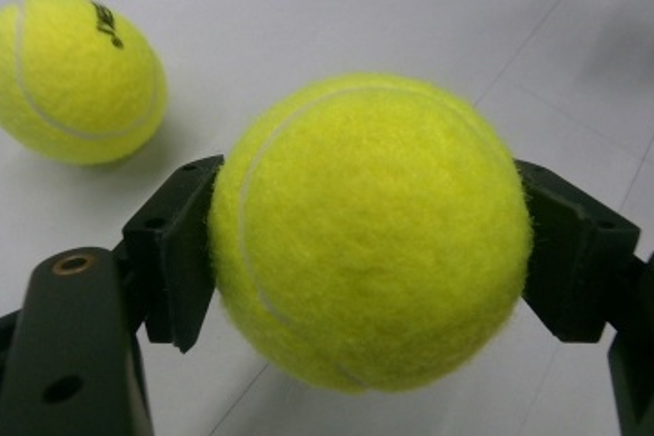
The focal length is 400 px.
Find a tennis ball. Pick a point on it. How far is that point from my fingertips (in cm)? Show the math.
Where the fingertips would meet: pixel (349, 200), depth: about 10.8 cm
Tennis ball: pixel (367, 220), depth: about 7.1 cm
Forward = object depth - fingertip depth = 7.1 - 10.8 = -3.7 cm
Right of the fingertips: about 0.2 cm
Down from the fingertips: about 0.5 cm
Total distance = sqrt(forward^2 + right^2 + down^2) = sqrt((-3.7)^2 + 0.2^2 + 0.5^2) = 3.7 cm
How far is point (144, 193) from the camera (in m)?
0.179
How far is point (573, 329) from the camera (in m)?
0.084
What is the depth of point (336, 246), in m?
0.073
